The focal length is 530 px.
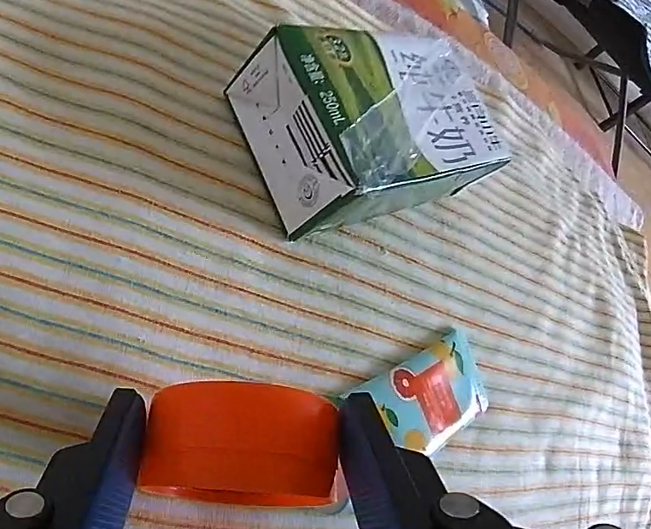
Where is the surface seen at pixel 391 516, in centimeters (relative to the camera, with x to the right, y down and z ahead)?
(1.2, 4.1, 8.0)

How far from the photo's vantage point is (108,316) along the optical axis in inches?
5.28

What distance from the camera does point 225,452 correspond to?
0.10 m

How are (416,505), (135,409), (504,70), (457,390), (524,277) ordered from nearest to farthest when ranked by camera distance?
(416,505) → (135,409) → (457,390) → (524,277) → (504,70)

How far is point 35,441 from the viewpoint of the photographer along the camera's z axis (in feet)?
0.36

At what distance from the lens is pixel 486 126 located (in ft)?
0.70

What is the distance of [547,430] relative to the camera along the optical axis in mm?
235

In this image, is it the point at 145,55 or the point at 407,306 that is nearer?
the point at 145,55

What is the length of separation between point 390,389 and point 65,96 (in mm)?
146

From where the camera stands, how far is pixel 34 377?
0.382ft

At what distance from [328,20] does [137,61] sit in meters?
0.11

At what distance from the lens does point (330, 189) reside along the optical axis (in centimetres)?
15.9

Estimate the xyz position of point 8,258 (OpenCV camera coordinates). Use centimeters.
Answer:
(-8.4, -0.2, 12.3)

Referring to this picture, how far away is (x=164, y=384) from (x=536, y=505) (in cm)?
18.2

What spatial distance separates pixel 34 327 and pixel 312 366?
0.09 meters

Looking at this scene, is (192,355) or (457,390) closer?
(192,355)

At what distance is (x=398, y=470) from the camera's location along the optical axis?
3.53 inches

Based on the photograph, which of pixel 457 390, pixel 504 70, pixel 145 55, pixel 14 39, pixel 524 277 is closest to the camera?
pixel 14 39

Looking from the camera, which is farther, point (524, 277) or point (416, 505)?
point (524, 277)

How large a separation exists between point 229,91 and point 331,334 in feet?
0.31

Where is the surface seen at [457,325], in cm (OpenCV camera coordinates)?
(5.6, 2.5, 21.8)

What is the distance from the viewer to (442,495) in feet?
0.27

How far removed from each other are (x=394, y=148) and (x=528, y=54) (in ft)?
4.88
